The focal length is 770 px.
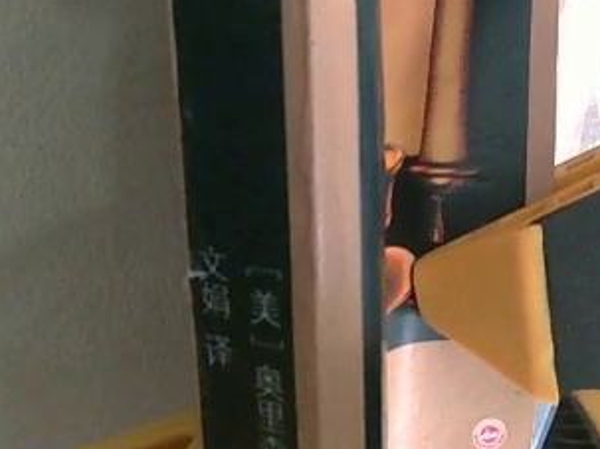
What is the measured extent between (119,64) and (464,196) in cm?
6.9

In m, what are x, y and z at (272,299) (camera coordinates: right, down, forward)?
(-0.002, 0.006, 0.063)

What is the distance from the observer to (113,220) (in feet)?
0.41

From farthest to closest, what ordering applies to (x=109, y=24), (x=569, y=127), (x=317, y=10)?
(x=569, y=127) > (x=109, y=24) > (x=317, y=10)

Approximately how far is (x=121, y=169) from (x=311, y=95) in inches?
2.86

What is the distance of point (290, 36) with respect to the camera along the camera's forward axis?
0.184 ft

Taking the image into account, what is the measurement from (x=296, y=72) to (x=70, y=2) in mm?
66

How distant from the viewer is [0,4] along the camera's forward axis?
10.4 cm

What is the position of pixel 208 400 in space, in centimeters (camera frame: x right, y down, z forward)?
(-0.7, 1.5, 6.8)

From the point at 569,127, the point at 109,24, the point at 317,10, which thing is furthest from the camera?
the point at 569,127

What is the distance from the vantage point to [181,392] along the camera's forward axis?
0.474ft

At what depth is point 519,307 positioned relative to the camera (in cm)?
14.2

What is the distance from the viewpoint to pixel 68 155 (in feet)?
0.38

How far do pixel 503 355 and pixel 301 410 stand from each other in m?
0.09

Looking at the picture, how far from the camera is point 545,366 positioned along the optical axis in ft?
0.47

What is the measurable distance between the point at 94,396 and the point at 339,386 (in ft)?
0.25

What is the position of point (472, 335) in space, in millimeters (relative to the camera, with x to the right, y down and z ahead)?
(34, 22, 151)

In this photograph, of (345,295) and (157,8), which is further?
(157,8)

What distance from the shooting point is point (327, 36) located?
5.7cm

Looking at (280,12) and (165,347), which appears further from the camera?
(165,347)

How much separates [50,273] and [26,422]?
22 millimetres

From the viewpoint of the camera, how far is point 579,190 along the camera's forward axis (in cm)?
14.3

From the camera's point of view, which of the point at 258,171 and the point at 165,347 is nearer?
the point at 258,171
